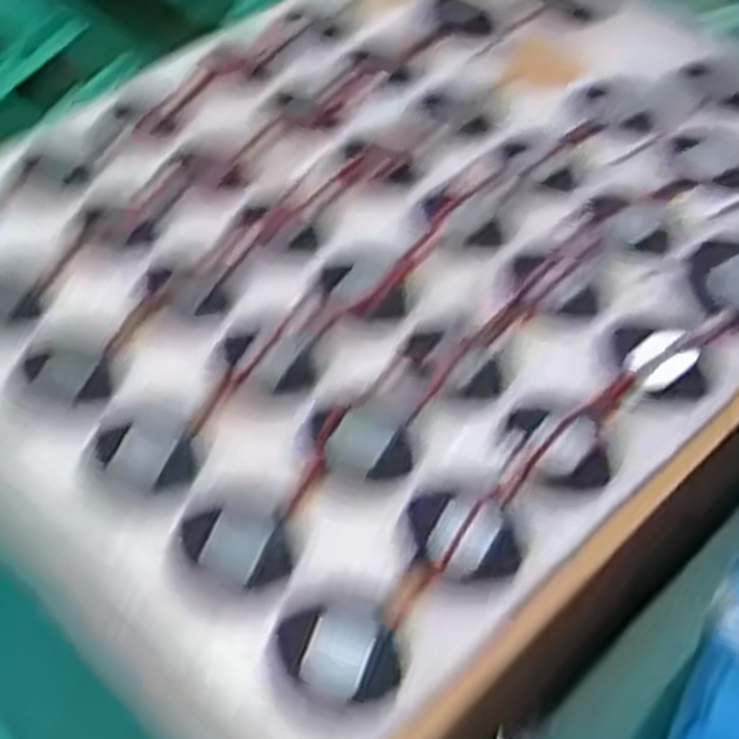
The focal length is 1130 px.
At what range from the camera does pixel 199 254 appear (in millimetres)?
384

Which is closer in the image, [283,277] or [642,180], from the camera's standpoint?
[283,277]

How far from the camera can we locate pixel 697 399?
364 millimetres

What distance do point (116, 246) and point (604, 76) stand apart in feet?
0.704

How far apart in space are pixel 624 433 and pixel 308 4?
240mm

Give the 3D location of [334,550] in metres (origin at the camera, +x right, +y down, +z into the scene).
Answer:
(-0.010, 0.048, 0.320)

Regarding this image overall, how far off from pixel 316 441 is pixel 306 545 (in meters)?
0.035

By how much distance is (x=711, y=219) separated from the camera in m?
0.411

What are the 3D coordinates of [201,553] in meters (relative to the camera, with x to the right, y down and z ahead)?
(-0.046, 0.050, 0.316)

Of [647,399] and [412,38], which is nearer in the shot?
[647,399]

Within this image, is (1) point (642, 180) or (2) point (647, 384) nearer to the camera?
(2) point (647, 384)

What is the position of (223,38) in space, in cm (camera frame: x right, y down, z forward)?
(-6.1, -13.8, 45.7)

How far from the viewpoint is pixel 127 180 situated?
0.403m

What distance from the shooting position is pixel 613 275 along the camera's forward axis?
15.38 inches

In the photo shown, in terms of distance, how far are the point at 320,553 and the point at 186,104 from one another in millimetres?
196

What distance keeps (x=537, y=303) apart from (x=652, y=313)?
0.126 ft

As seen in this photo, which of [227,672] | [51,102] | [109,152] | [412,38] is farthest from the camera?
[51,102]

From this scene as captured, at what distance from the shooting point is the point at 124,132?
1.368 feet

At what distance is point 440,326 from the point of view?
1.225 ft

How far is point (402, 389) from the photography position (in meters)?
0.354

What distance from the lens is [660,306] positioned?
38.6 centimetres

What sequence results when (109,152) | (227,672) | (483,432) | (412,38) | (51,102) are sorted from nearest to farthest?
(227,672)
(483,432)
(109,152)
(412,38)
(51,102)

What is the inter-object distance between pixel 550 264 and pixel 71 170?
0.581 feet
